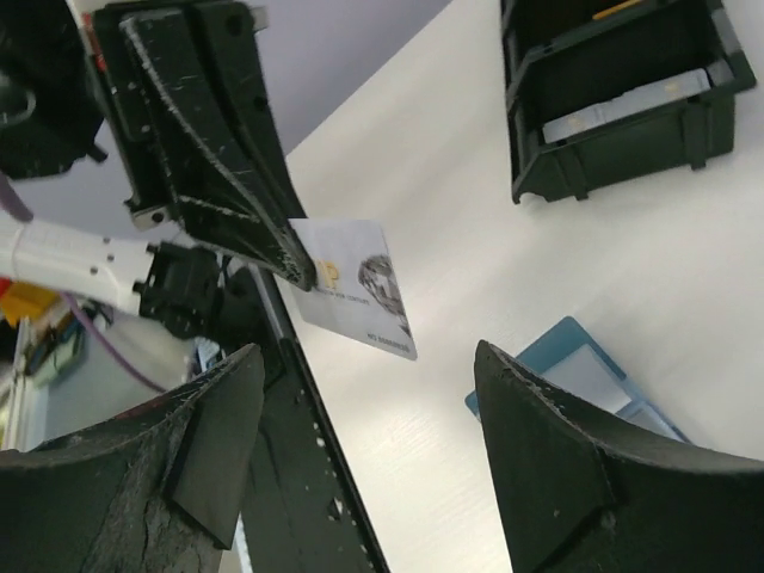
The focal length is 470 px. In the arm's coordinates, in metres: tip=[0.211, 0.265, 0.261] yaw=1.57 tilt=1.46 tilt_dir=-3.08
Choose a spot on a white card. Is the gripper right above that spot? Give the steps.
White card: pixel (356, 303)
Going straight down, the gripper lands at: (561, 482)
Error right in the image ≈ -0.019 m
Error up in the image ≈ 0.035 m
Image right, in the arm's axes = (cos(yaw), sin(yaw)) = (cos(1.57), sin(1.57)) = (0.001, 1.000)
Image up, in the arm's axes = (-sin(yaw), cos(yaw)) = (-1.000, 0.001)
Move = error right × image right + error up × image up = -0.019 × (0.001, 1.000) + 0.035 × (-1.000, 0.001) = (-0.035, -0.019) m
Target = tip + move = (0.211, 0.265) + (-0.035, -0.019) = (0.176, 0.246) m
Length of the move = √((-0.035)² + (-0.019)²) = 0.040 m
Lined up (within 0.02 m)? 0.040 ≥ 0.02, so no
